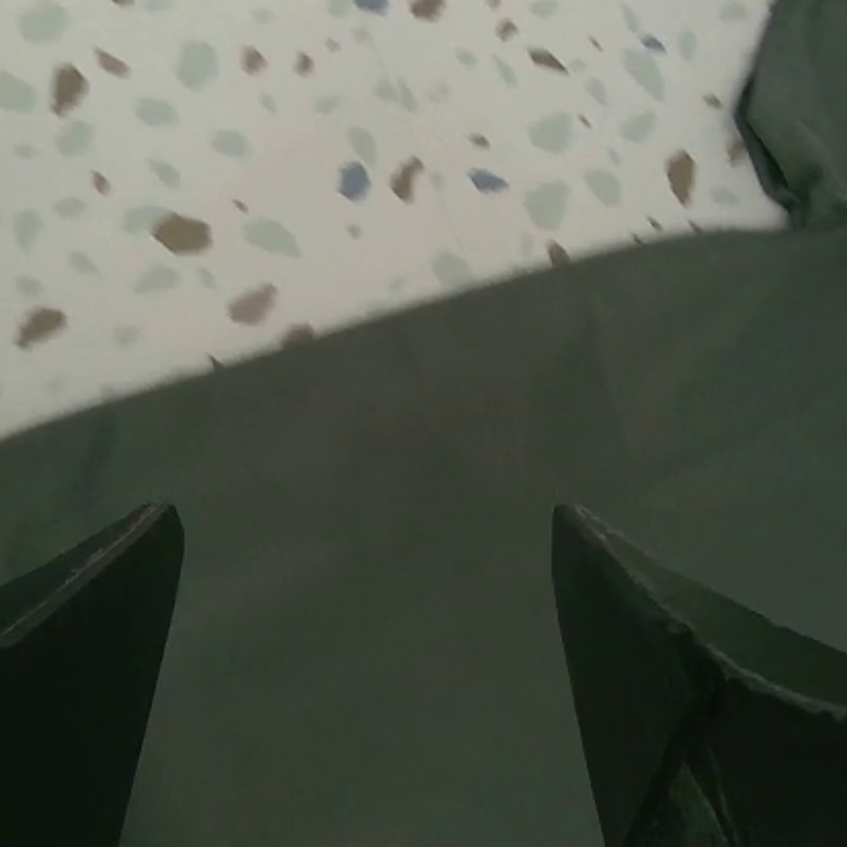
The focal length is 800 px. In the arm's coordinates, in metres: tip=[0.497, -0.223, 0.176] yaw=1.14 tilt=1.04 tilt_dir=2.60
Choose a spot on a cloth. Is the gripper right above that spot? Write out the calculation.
Cloth: pixel (800, 411)
Spot straight below the gripper: (304, 530)
Gap right in the picture ≈ 0.218 m
Gap up in the picture ≈ 0.053 m
Picture right, in the arm's axes = (cos(yaw), sin(yaw)) = (cos(1.14), sin(1.14)) = (0.418, 0.909)
Picture up, in the arm's axes = (-sin(yaw), cos(yaw)) = (-0.909, 0.418)
Move = gap right * picture right + gap up * picture up = 0.218 * (0.418, 0.909) + 0.053 * (-0.909, 0.418) = (0.043, 0.220) m
New position = tip + move = (0.497, -0.223) + (0.043, 0.220) = (0.540, -0.003) m
Length of the move = sqrt(0.043^2 + 0.220^2) = 0.224 m
Lined up (within 0.02 m)? 0.224 >= 0.02, so no
